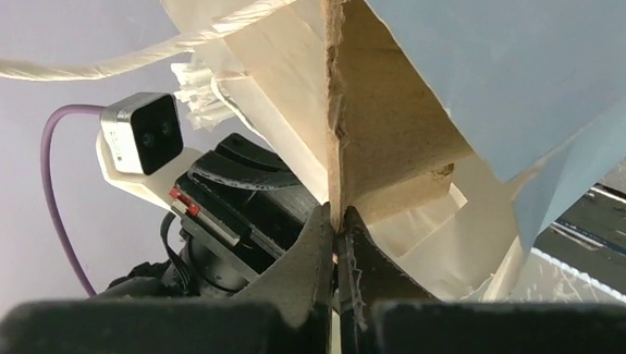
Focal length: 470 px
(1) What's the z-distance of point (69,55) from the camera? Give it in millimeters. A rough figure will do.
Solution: 619 mm
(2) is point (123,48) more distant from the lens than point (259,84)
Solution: Yes
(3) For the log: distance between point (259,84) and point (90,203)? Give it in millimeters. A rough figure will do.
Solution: 565 mm
